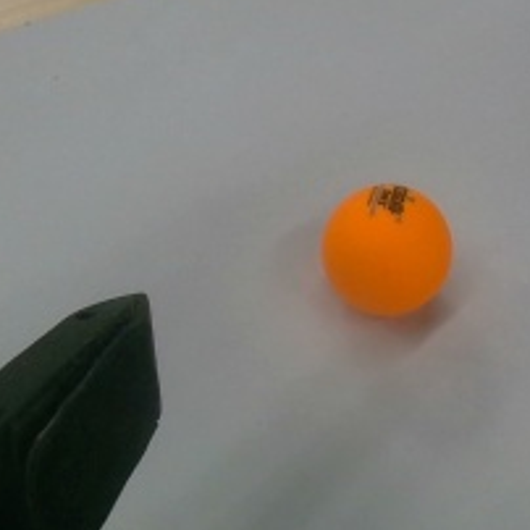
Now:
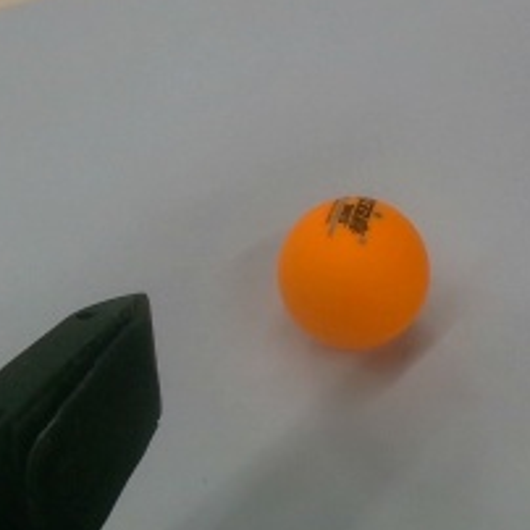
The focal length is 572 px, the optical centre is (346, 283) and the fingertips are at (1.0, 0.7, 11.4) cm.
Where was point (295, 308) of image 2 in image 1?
[336, 279]
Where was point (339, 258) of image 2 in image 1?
[378, 236]
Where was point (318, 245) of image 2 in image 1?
[360, 224]
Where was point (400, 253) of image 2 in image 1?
[428, 233]
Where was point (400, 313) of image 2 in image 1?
[426, 285]
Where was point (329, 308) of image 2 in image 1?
[366, 279]
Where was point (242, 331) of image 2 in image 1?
[283, 303]
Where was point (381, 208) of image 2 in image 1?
[413, 194]
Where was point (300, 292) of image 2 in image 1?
[341, 265]
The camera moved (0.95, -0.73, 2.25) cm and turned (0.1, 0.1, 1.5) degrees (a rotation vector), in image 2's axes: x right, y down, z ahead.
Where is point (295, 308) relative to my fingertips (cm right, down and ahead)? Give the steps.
Same point in image 1: (336, 279)
Lens distortion: small
Without the rotation = (336, 279) rotated by (-0.1, -0.1, -1.5) degrees = (335, 280)
Shift in x = 335 − 295 = 40 px
Pixels from centre = 335 − 346 = -11 px
Depth = (focal length × move right − pixels from centre × move ahead) ÷ shift = (572 × 0.95 − (-11) × 2.25) ÷ 40 = (543.4 − (-24.75)) ÷ 40 = 568.15 ÷ 40 = 14.2 cm
Right of the camera = (x − centre x) × depth ÷ focal length = (295 − 346) × 14.2 ÷ 572 = -1.3 cm
Down from the camera = (y − centre y) × depth ÷ focal length = (308 − 283) × 14.2 ÷ 572 = 0.6 cm
From the fingertips = (right, down, depth) − fingertips = (-1.3, 0.6, 14.2) − (1.0, 0.7, 11.4) = (-2.3, -0.1, 2.8) cm
Between the fingers? no
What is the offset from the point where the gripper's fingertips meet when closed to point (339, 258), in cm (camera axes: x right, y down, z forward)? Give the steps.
Same point in image 1: (378, 236)
Lens distortion: small
Without the rotation = (378, 236) rotated by (-0.1, -0.1, -1.5) degrees = (376, 236)
Shift in x = 376 − 339 = 37 px
Pixels from centre = 376 − 346 = 30 px
Depth = (focal length × move right − pixels from centre × move ahead) ÷ shift = (572 × 0.95 − 30 × 2.25) ÷ 37 = (543.4 − 67.5) ÷ 37 = 475.9 ÷ 37 = 12.9 cm
Right of the camera = (x − centre x) × depth ÷ focal length = (339 − 346) × 12.9 ÷ 572 = -0.2 cm
Down from the camera = (y − centre y) × depth ÷ focal length = (258 − 283) × 12.9 ÷ 572 = -0.6 cm
From the fingertips = (right, down, depth) − fingertips = (-0.2, -0.6, 12.9) − (1.0, 0.7, 11.4) = (-1.2, -1.3, 1.5) cm
Between the fingers? no
